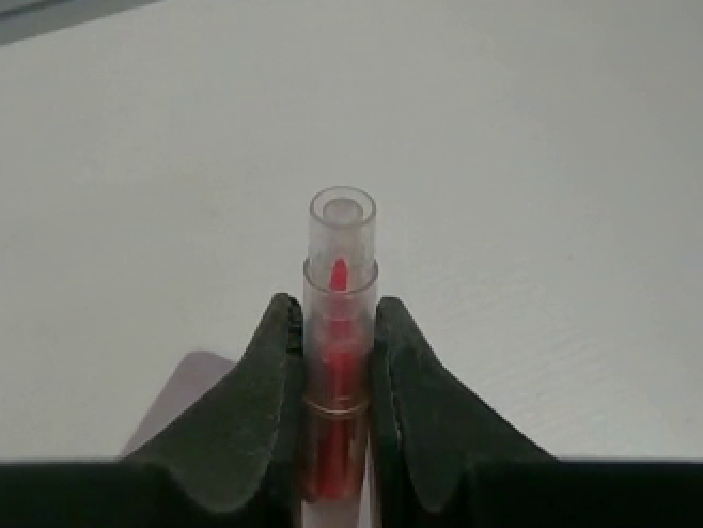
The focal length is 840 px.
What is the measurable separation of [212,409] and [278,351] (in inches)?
0.84

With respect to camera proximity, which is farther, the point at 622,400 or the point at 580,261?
the point at 580,261

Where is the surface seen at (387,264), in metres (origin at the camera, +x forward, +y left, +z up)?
(0.372, -0.016, 0.001)

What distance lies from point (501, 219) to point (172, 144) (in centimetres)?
16.2

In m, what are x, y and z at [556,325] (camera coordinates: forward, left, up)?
(0.355, -0.086, -0.025)

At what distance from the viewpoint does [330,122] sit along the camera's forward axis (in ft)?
1.334

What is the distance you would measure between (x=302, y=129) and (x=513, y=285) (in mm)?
127

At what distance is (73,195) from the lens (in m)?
0.397

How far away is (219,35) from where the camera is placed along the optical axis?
43.5 centimetres

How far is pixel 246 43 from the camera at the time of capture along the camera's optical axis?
43.2 cm

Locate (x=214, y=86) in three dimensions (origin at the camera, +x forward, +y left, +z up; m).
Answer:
(0.421, 0.070, 0.090)

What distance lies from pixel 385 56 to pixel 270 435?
0.358 metres

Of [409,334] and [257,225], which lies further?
[257,225]

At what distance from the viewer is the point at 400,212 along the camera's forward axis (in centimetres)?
38.3

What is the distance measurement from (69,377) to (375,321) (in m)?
0.264

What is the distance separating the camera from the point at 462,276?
1.206ft

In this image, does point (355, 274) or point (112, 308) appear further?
point (112, 308)

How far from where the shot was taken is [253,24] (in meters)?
0.438

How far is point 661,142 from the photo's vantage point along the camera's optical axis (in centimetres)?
39.2

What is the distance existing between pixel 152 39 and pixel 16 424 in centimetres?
20.6

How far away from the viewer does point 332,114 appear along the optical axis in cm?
40.9

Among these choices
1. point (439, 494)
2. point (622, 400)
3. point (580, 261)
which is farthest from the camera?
point (580, 261)

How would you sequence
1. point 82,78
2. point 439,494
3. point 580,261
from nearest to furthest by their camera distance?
point 439,494
point 580,261
point 82,78
